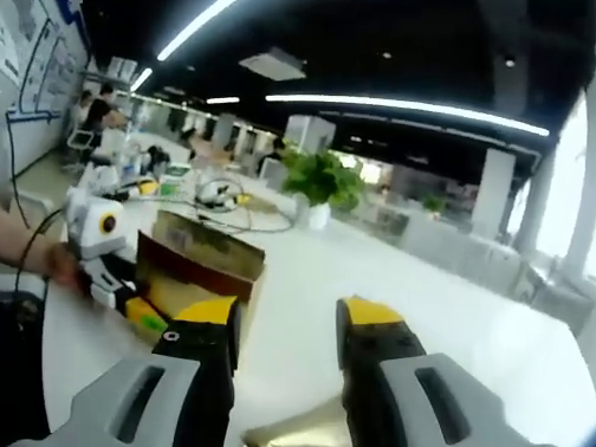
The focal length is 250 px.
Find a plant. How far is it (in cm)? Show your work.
Position in the image: (318, 175)
Edges: (319, 203), (326, 152)
Size in the image = √((326 - 319)² + (203 - 152)²) = 51 px
True size ≈ 20.0 cm
Distance from the camera = focal length · true size / size in the image = 250 · 20.0 / 51 = 98.0 cm
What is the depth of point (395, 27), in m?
2.226
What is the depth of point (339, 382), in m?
0.251
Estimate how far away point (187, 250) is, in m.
0.227
